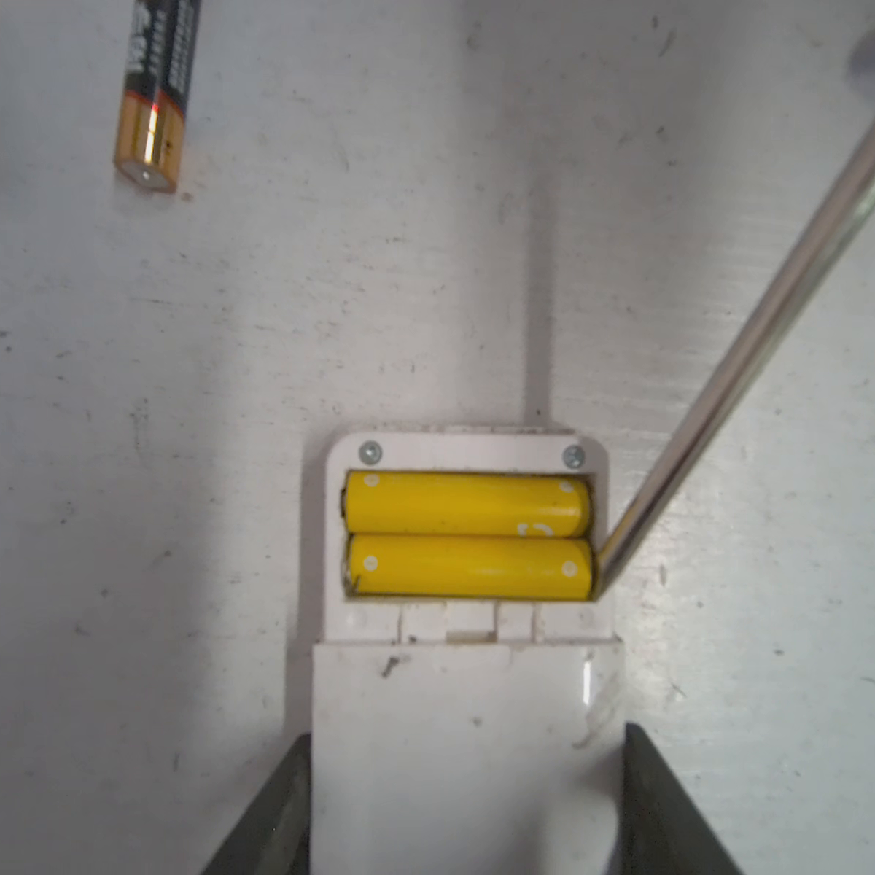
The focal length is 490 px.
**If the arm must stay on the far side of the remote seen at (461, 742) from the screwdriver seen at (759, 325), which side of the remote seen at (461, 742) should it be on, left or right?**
left

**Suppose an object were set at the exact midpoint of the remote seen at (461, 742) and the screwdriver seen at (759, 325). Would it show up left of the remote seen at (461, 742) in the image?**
no

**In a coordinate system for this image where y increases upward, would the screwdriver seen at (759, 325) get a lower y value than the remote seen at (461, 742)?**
no

